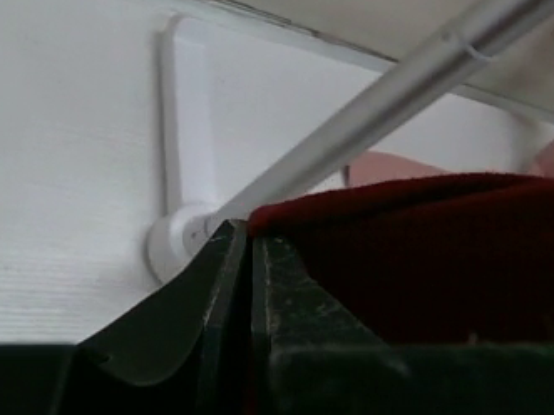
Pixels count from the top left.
Tell me how far into the scene the surface at (25, 394) sits, measured from the camera. Reply in plain English.
=> Looks like 3.3 centimeters.
How long would a straight line from the surface at (248, 156) to the surface at (24, 395) be? Reply in plain English.
=> My estimate is 47.5 centimeters.
How do the surface at (24, 395) and the surface at (121, 56) compare, which is closer to the camera? Reply in plain English.
=> I'd say the surface at (24, 395).
Does the surface at (523, 318) fall at a range of less than 7.4 centimeters from the camera? (Y/N)
=> N
I'm trying to tell which is farther from the camera, the surface at (479, 241) or the surface at (399, 109). Reply in plain English.
=> The surface at (399, 109) is the farther one.
